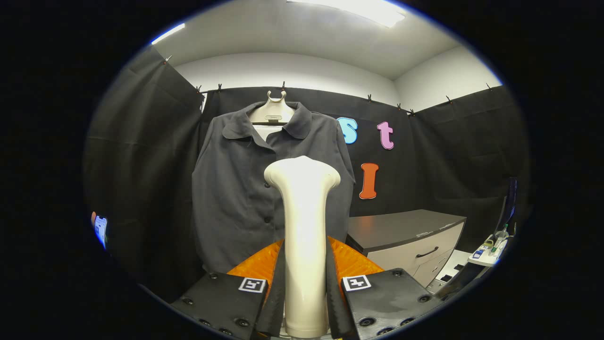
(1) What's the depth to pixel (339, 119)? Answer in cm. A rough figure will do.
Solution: 117 cm
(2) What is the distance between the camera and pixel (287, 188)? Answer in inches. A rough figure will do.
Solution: 6 in
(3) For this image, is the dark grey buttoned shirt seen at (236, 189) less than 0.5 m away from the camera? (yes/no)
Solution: yes
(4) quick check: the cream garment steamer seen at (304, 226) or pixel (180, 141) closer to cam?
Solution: the cream garment steamer seen at (304, 226)
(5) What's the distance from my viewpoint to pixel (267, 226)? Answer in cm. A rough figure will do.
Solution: 36 cm
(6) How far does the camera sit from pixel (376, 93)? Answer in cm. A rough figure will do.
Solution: 197 cm
